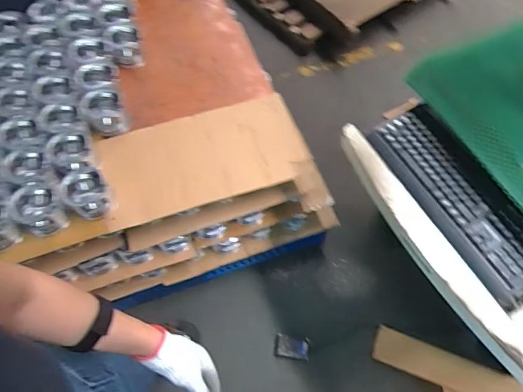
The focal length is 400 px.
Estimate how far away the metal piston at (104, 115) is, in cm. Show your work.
Edges: (95, 89), (110, 136)
Real size ~ 14.4 cm
Size in pixels = sqrt((110 - 95)**2 + (136 - 89)**2) = 49 px
Distance = focal length * real size / size in pixels = 400 * 14.4 / 49 = 117.6 cm
